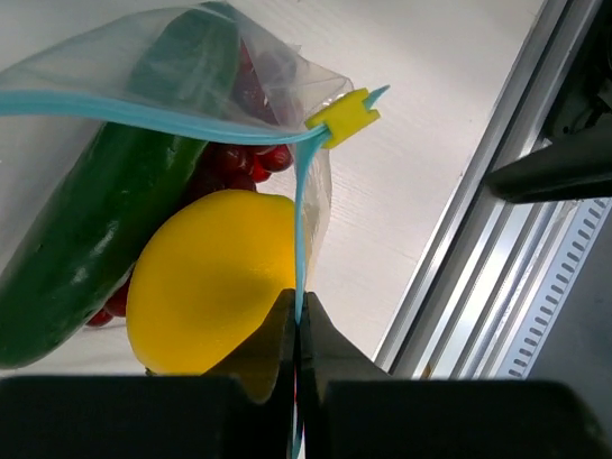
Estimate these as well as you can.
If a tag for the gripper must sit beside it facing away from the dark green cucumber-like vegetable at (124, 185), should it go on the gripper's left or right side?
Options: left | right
right
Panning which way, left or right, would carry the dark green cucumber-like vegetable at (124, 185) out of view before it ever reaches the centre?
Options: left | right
right
